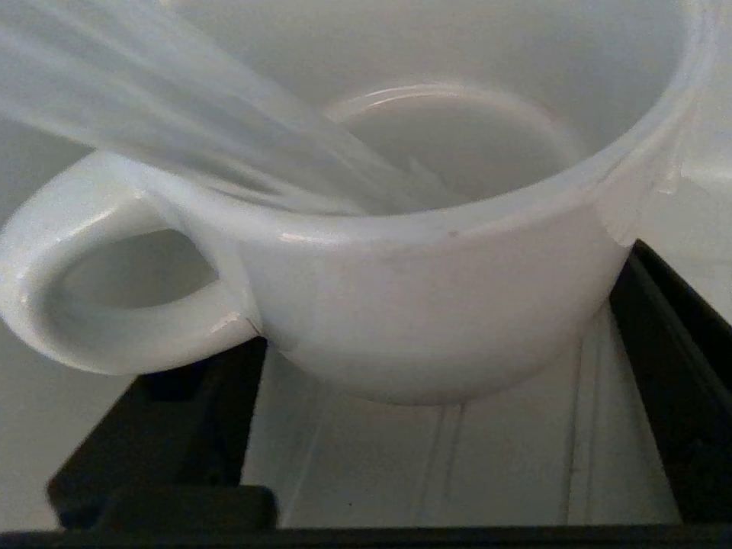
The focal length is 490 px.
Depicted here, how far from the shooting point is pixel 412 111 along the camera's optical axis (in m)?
0.143

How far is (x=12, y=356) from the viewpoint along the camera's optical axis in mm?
140

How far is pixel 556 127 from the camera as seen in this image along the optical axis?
13.0cm

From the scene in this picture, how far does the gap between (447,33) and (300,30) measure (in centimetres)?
4.0

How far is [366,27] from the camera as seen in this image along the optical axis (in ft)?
0.442

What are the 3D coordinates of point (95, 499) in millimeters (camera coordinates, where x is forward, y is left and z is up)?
(63, 34, -28)

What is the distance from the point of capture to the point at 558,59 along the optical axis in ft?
0.392

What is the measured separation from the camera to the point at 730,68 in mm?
118

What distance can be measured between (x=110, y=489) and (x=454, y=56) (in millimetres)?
126

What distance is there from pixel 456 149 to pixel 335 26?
47 millimetres

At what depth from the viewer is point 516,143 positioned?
0.133 m

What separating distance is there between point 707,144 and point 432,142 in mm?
77

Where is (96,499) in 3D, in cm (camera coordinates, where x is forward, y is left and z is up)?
(6.3, 3.4, -2.8)

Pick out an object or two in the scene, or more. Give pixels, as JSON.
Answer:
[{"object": "cup", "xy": [398, 304]}]

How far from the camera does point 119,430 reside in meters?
0.073
